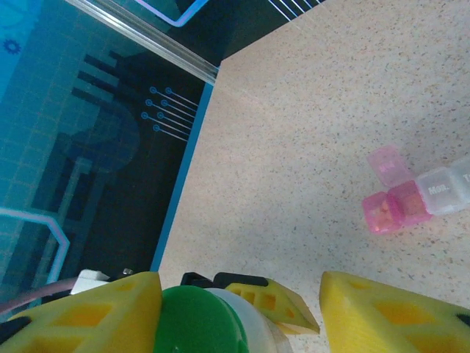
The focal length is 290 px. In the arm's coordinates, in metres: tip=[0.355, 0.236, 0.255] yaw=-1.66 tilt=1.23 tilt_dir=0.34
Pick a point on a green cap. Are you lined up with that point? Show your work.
Green cap: pixel (194, 323)
Going straight down, the gripper lands at: (240, 286)
Offset right in the picture ≈ -0.007 m
Offset up in the picture ≈ -0.012 m
Picture right, in the arm's axes = (cos(yaw), sin(yaw)) = (cos(-1.66), sin(-1.66)) = (-0.089, -0.996)
Picture up, in the arm's axes = (-sin(yaw), cos(yaw)) = (0.996, -0.089)
Move = offset right × picture right + offset up × picture up = -0.007 × (-0.089, -0.996) + (-0.012) × (0.996, -0.089) = (-0.011, 0.008) m
Target = tip + move = (0.355, 0.236) + (-0.011, 0.008) = (0.344, 0.244) m
Distance to move = √((-0.011)² + 0.008²) = 0.014 m
Lined up (within 0.02 m)? 0.014 < 0.02, so yes
